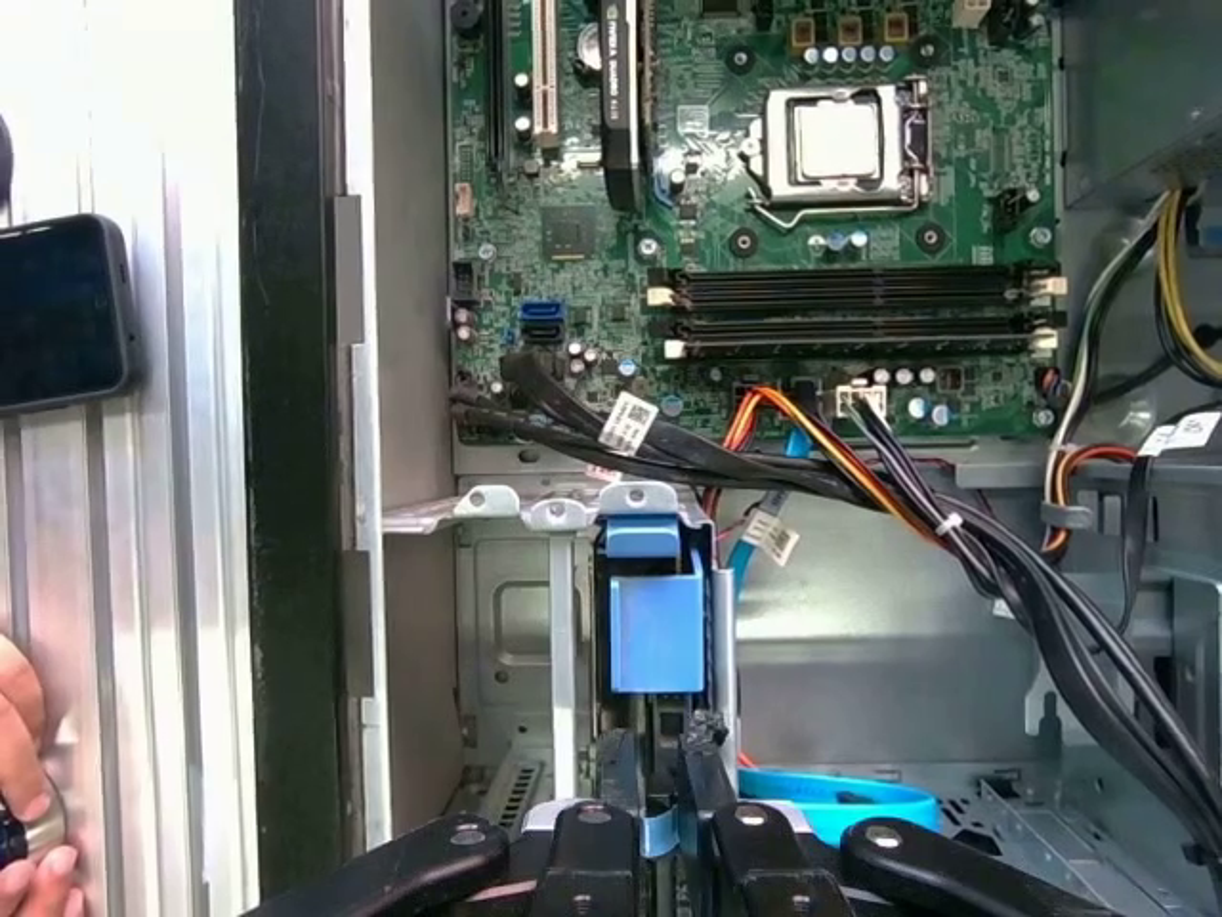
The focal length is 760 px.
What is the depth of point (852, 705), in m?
0.327
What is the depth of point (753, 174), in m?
0.307
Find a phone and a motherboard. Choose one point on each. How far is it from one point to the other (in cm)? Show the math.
Phone: at (69, 342), depth ~ 32.6 cm
Motherboard: at (718, 199), depth ~ 30.8 cm
Gap in the image plane ~ 28.6 cm
Depth gap = 32.6 - 30.8 = 1.8 cm
Straight-line distance = sqrt(gap in the image plane**2 + depth gap**2) = sqrt(28.6**2 + 1.8**2) = 28.7 cm
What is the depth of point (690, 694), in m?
0.176
